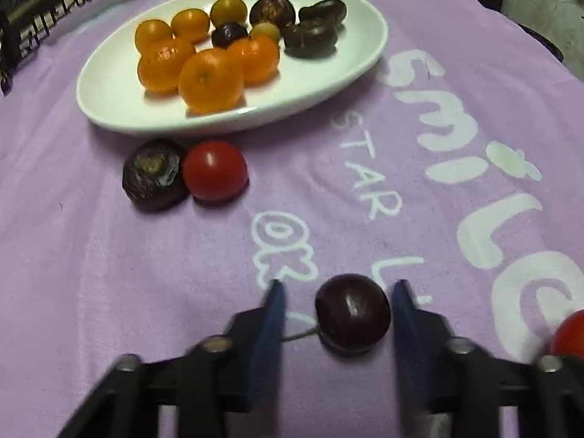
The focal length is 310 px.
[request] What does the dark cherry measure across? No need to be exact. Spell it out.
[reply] three centimetres
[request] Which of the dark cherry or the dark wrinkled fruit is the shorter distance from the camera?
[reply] the dark cherry
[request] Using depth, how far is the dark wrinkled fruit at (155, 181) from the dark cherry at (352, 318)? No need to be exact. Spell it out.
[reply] eleven centimetres
